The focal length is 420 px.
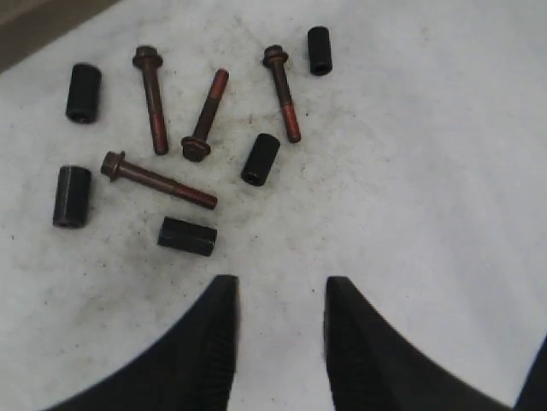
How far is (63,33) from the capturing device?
28.9 cm

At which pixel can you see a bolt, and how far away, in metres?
[160,180], 0.269 metres

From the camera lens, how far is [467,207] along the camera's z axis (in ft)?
1.121

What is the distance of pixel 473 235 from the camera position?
0.335 meters

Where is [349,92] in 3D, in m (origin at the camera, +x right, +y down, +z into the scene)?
(0.062, -0.078, 0.346)

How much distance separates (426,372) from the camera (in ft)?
0.237

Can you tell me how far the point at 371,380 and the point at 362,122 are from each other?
0.939ft

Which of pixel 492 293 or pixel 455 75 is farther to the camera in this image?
pixel 455 75

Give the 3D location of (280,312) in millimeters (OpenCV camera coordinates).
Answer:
(4, 81, 272)

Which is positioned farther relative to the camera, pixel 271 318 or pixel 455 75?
pixel 455 75

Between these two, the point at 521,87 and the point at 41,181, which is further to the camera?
the point at 521,87

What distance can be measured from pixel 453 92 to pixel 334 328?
33.4 cm

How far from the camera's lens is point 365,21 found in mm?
376

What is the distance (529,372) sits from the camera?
0.310 meters

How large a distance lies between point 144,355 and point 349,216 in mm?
245

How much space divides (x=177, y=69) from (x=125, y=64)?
35mm

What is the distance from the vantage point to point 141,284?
25.3 cm

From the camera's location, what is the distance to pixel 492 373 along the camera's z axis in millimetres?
301
